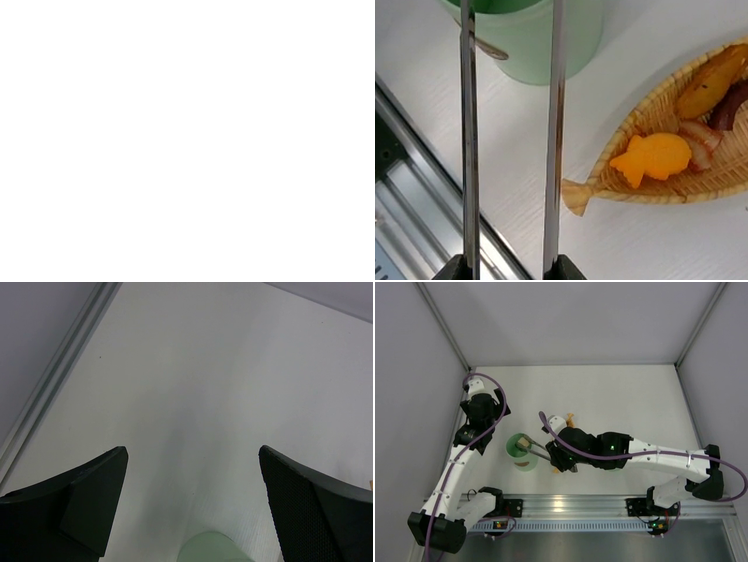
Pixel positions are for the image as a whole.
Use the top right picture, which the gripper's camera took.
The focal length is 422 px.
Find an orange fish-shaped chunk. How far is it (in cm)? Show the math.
Pixel: (655, 159)
Edge pixels: (628, 183), (676, 135)
Apparent size = √((676 - 628)² + (183 - 135)²) = 68 px
Real size ≈ 5.3 cm
Distance from the camera = focal length · real size / apparent size = 422 · 5.3 / 68 = 32.9 cm
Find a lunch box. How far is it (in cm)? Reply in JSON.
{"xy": [521, 32], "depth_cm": 24.7}
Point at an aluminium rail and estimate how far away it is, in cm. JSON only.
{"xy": [382, 231], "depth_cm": 40.7}
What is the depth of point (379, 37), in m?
0.403
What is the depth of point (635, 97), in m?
0.358
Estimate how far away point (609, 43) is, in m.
0.360
